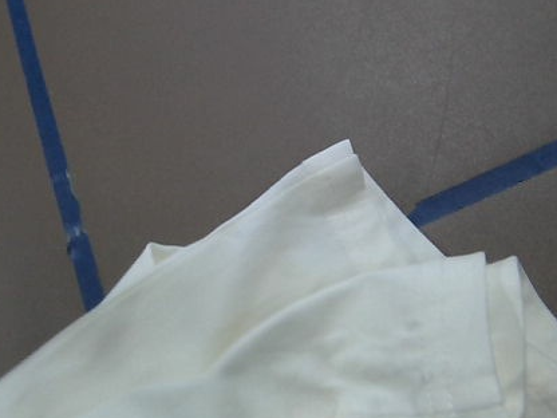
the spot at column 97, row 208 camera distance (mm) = 282
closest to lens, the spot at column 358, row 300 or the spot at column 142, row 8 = spot at column 358, row 300
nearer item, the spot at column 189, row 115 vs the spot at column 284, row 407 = spot at column 284, row 407
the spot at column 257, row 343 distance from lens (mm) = 210
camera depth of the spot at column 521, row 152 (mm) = 245
